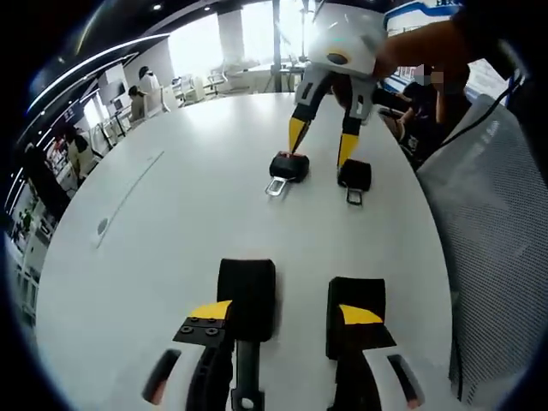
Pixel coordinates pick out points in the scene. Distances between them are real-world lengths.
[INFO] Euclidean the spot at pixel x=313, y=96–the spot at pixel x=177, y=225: 9.8 inches
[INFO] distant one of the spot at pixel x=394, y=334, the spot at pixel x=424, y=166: The spot at pixel x=424, y=166
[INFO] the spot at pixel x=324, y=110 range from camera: 17.5 inches
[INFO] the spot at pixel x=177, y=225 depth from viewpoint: 8.6 inches
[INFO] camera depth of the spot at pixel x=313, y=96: 7.6 inches
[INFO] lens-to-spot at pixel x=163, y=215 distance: 9.2 inches
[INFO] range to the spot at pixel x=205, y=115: 19.7 inches
